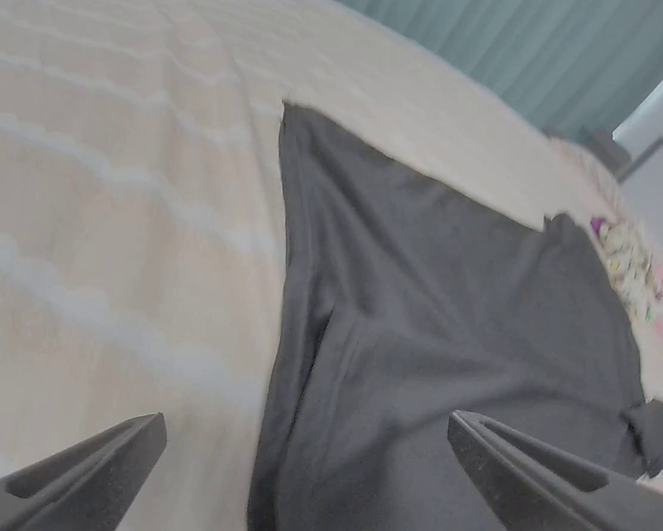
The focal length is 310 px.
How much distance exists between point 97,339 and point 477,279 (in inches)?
10.23

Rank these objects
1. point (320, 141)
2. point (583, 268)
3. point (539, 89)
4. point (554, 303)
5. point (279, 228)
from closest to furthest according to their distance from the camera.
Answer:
point (279, 228) → point (320, 141) → point (554, 303) → point (583, 268) → point (539, 89)

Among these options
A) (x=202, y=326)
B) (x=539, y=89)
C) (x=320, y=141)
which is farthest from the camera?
(x=539, y=89)

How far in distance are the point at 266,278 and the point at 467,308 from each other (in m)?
0.147

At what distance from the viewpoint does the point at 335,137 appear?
0.250m

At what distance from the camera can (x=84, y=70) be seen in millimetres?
189

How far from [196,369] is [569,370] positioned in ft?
1.010

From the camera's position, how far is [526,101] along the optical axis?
4.733 ft

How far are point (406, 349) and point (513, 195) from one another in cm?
39.4

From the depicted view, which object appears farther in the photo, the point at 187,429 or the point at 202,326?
the point at 202,326

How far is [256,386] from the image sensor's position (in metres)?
0.126

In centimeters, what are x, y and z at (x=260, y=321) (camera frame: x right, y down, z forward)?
(-3.4, 2.7, 14.5)

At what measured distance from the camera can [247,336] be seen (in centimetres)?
13.7

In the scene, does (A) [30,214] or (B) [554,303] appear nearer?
(A) [30,214]

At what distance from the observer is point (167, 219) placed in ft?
0.496

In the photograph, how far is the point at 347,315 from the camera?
6.22 inches

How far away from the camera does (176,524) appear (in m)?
0.081

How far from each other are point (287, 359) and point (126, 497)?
0.269ft

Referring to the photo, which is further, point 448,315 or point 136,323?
point 448,315

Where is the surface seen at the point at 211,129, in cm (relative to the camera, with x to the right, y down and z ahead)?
(-8.7, -10.1, 20.8)

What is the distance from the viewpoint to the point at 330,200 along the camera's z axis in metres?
0.204

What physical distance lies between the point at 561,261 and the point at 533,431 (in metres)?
0.310

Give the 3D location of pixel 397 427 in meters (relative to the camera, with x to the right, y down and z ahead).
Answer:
(0.031, 0.073, 0.130)
